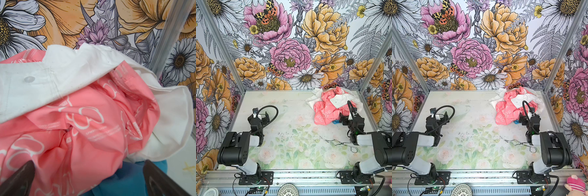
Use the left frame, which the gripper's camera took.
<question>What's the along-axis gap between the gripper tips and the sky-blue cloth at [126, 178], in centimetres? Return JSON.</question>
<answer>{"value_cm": 1.3}</answer>
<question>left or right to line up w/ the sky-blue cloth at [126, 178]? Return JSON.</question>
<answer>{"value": "right"}</answer>
